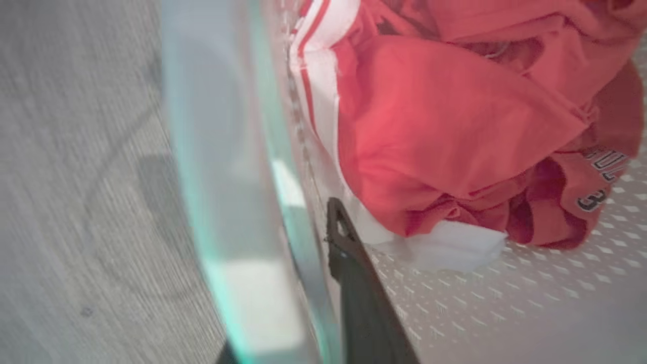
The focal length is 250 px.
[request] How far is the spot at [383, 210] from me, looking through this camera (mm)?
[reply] I'd estimate 146 millimeters.
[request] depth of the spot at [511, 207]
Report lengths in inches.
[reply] Close to 6.9 inches.
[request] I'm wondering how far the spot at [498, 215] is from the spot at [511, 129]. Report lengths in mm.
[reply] Around 68 millimeters.
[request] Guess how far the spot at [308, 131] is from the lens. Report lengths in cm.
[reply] 12.0 centimeters.
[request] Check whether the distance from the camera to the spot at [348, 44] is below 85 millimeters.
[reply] No
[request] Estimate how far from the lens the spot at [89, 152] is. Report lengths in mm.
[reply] Its depth is about 177 millimeters.
